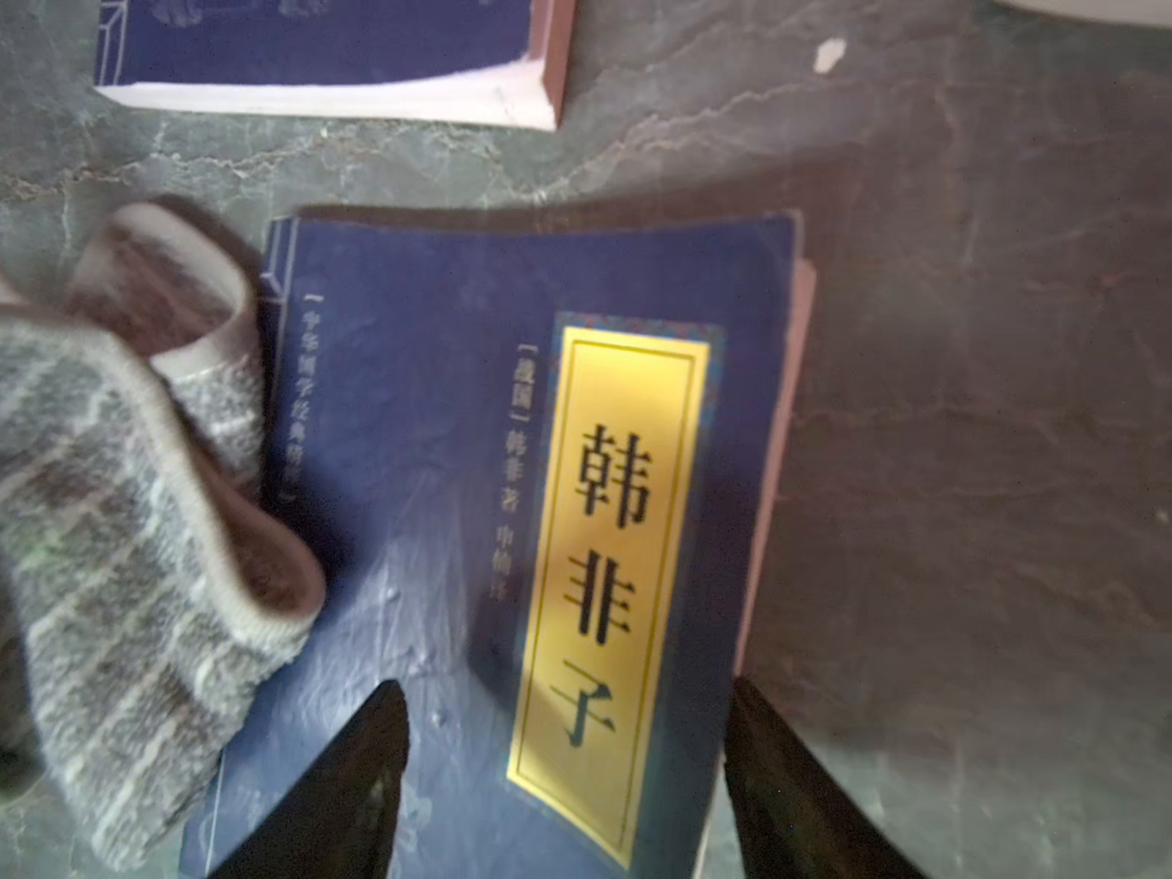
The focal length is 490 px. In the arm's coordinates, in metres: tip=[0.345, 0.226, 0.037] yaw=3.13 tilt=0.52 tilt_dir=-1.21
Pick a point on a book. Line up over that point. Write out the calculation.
Book: at (438, 455)
Spot straight below the gripper: (571, 694)
Error right in the image: about -0.035 m
Error up in the image: about 0.046 m
Image right, in the arm's axes = (cos(yaw), sin(yaw)) = (cos(3.13), sin(3.13)) = (-1.000, 0.012)
Image up, in the arm's axes = (-sin(yaw), cos(yaw)) = (-0.012, -1.000)
Move = error right * image right + error up * image up = -0.035 * (-1.000, 0.012) + 0.046 * (-0.012, -1.000) = (0.034, -0.046) m
Goal = tip + move = (0.345, 0.226) + (0.034, -0.046) = (0.379, 0.180) m
Length of the move = sqrt(0.034^2 + (-0.046)^2) = 0.057 m
Lined up before the move (within 0.02 m)? 0.057 >= 0.02, so no
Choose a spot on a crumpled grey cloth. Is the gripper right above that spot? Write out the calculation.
Crumpled grey cloth: at (57, 534)
Spot straight below the gripper: (571, 694)
Error right in the image: about -0.122 m
Error up in the image: about 0.028 m
Image right, in the arm's axes = (cos(yaw), sin(yaw)) = (cos(3.13), sin(3.13)) = (-1.000, 0.012)
Image up, in the arm's axes = (-sin(yaw), cos(yaw)) = (-0.012, -1.000)
Move = error right * image right + error up * image up = -0.122 * (-1.000, 0.012) + 0.028 * (-0.012, -1.000) = (0.122, -0.029) m
Goal = tip + move = (0.345, 0.226) + (0.122, -0.029) = (0.467, 0.197) m
Length of the move = sqrt(0.122^2 + (-0.029)^2) = 0.125 m
Lined up (within 0.02 m)? 0.125 >= 0.02, so no
